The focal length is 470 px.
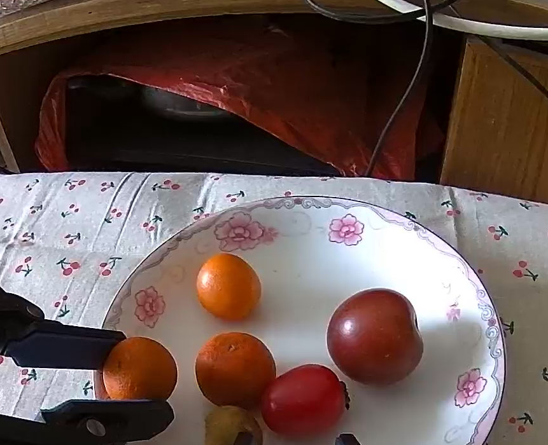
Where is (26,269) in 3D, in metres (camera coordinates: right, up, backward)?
(-0.160, -0.023, -0.276)

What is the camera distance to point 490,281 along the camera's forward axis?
0.238 m

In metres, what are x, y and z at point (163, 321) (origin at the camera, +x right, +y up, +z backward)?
(-0.054, -0.047, -0.224)

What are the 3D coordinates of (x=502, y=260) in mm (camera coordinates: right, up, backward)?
(129, -17, -246)

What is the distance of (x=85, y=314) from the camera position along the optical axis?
24.7cm

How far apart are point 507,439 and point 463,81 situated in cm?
20.2

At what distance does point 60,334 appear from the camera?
155 millimetres

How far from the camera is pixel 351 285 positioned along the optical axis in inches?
9.35

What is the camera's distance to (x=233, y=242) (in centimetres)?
25.3

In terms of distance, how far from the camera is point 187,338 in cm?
22.0

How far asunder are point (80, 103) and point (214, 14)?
200 millimetres

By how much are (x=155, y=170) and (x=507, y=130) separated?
0.980 feet

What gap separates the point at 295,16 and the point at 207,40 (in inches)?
3.13

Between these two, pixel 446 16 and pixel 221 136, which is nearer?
pixel 446 16

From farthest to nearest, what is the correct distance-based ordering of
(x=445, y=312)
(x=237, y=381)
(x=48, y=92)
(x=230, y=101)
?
(x=48, y=92) → (x=230, y=101) → (x=445, y=312) → (x=237, y=381)

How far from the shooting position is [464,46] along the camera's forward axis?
25.3 centimetres

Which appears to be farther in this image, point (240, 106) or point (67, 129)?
point (67, 129)

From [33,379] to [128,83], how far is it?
0.289m

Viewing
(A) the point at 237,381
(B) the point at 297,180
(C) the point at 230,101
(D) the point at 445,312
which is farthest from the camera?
(C) the point at 230,101

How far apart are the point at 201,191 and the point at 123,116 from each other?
7.14 inches

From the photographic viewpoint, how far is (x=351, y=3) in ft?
0.786

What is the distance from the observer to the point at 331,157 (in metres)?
0.362

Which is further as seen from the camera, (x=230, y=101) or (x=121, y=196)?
(x=230, y=101)
